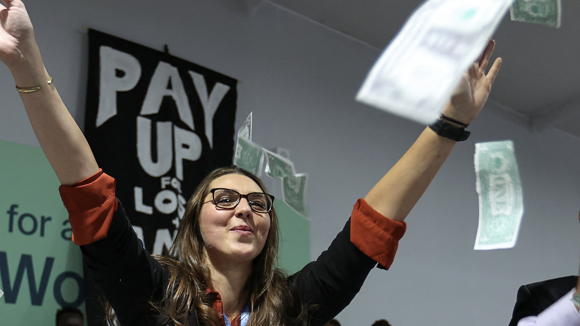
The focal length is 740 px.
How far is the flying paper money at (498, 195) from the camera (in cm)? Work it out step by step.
Edges: (498, 141), (498, 248)
Real size ~ 20.8 cm
Apparent size = 248 - 141 = 107 px
Distance = focal length * real size / apparent size = 740 * 20.8 / 107 = 143.9 cm
